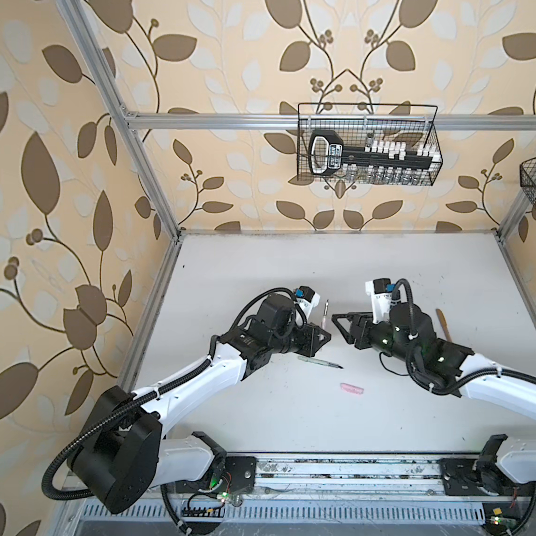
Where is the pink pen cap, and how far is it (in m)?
(348, 387), 0.876 m
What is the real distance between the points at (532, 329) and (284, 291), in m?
0.729
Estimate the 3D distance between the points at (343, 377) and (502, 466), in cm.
39.9
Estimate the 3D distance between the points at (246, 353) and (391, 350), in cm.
27.1
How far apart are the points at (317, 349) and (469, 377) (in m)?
0.332
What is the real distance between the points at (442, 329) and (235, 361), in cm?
64.2
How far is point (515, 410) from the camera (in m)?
0.507
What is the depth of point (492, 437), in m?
0.701
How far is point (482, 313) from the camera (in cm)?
100.6
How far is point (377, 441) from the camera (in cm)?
80.2
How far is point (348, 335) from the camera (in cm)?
70.2
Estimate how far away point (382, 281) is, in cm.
69.6
